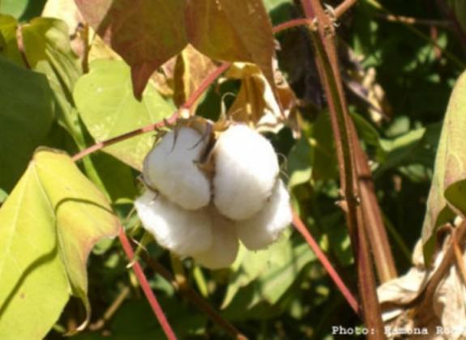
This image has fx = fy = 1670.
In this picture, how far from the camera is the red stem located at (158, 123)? ~717 mm.
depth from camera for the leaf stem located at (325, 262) ~743 mm.
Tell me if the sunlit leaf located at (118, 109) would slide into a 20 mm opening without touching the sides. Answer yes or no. No.
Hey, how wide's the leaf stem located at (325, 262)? ~3 mm.
